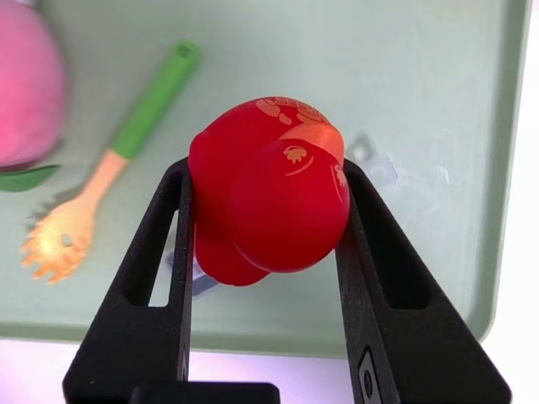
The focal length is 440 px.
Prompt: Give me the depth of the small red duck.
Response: 8.9 centimetres

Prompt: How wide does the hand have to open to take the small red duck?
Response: 3.6 centimetres

